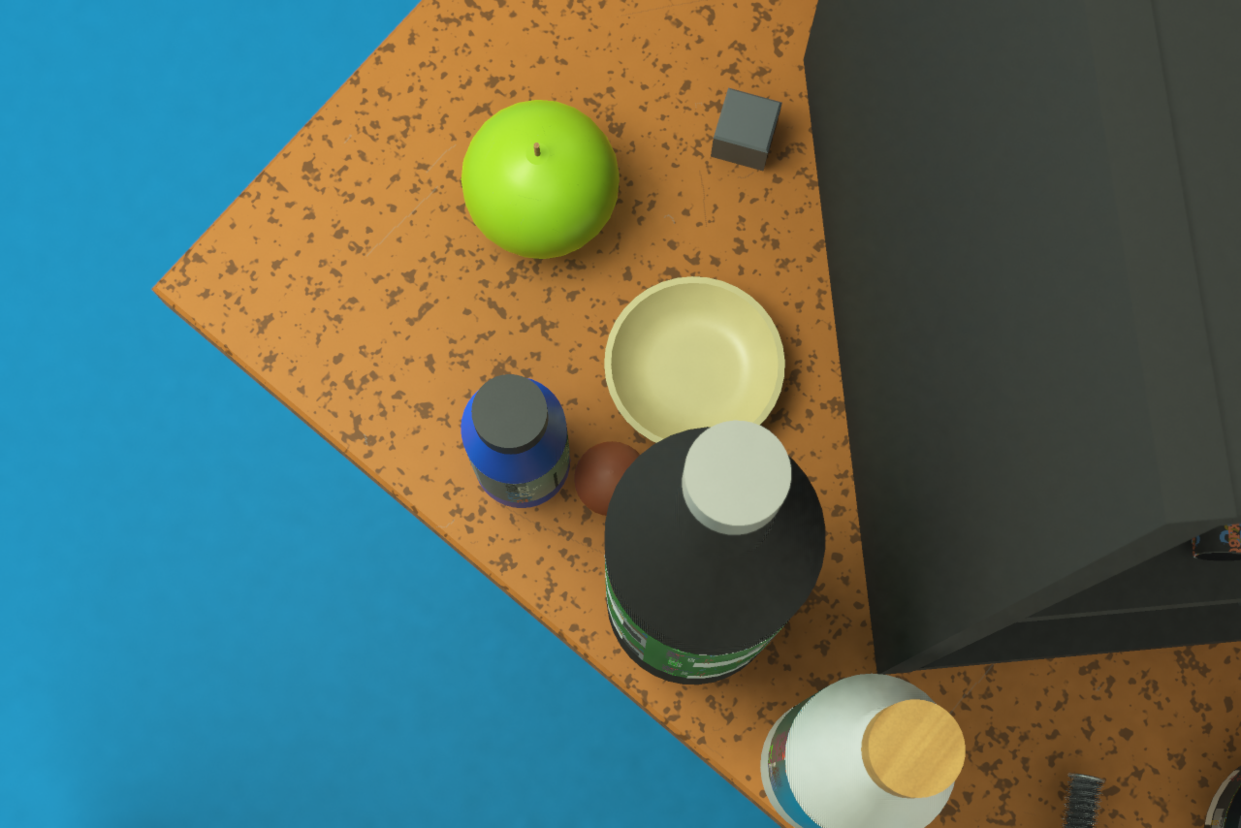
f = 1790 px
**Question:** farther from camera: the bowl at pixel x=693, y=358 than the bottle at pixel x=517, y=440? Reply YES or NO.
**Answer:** YES

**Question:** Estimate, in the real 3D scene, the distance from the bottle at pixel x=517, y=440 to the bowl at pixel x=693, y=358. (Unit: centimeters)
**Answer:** 13.6 centimeters

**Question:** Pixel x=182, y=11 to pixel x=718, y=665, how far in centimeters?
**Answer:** 120.3 centimeters

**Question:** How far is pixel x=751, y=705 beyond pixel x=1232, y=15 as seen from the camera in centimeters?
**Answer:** 38.4 centimeters

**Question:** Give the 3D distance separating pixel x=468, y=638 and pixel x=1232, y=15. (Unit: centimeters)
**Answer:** 123.1 centimeters

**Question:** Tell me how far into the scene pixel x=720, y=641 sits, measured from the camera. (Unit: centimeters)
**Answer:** 60.2 centimeters

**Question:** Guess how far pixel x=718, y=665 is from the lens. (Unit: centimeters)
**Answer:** 68.9 centimeters

